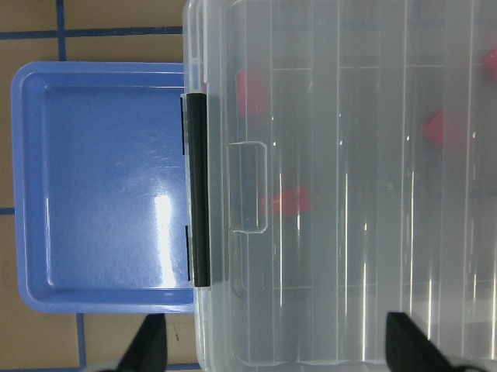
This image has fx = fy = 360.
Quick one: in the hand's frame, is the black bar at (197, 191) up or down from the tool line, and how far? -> Up by 0.036 m.
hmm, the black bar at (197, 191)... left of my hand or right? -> Left.
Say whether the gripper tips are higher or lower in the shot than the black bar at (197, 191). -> Lower.
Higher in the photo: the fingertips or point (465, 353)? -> The fingertips.
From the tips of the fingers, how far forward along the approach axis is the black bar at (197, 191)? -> Approx. 0.171 m.
